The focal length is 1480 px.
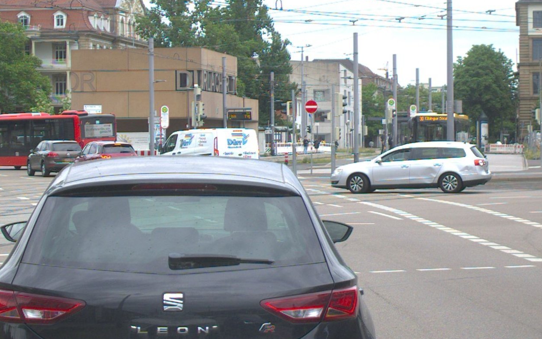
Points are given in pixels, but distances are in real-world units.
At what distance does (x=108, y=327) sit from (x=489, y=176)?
3804 centimetres

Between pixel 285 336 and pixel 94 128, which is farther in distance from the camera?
pixel 94 128

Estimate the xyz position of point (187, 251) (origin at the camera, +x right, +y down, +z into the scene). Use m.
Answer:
(-0.32, 0.31, 5.70)

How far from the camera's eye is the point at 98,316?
5657mm

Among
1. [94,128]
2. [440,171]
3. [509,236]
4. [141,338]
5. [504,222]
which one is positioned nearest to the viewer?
[141,338]

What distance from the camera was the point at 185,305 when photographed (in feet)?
18.7

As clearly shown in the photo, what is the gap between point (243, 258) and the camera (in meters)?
5.75

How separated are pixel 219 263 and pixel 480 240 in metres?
18.2

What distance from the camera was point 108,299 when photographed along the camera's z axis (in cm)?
574

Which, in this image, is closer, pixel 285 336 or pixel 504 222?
pixel 285 336

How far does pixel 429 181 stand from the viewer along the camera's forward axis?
4344 centimetres

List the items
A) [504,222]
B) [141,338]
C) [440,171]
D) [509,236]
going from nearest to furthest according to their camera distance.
[141,338] → [509,236] → [504,222] → [440,171]

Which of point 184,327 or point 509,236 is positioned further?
point 509,236

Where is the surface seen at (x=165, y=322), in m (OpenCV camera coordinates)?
(-0.41, 0.58, 5.70)

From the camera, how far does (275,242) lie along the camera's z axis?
5.84 meters

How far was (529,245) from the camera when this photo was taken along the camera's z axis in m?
22.7

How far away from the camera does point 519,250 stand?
2197 cm

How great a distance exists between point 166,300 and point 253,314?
0.34 meters

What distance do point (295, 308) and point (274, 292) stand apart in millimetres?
104

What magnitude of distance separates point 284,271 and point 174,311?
0.46 meters

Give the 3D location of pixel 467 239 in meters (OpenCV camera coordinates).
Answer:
(3.15, 1.12, 23.80)

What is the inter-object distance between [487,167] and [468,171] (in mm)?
558

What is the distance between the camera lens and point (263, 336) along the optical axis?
5.69 metres
